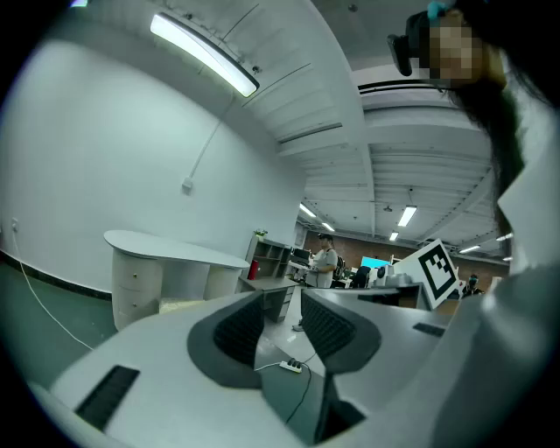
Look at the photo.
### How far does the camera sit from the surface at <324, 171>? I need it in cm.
244.4 centimeters or so.

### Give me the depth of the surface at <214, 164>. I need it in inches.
57.9 inches.

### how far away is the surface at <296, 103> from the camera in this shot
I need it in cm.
That's 136.2 centimeters.

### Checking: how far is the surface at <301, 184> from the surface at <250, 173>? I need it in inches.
It's about 49.5 inches.

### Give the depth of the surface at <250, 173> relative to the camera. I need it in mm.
It's 1854 millimeters away.

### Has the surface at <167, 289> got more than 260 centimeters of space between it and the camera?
No

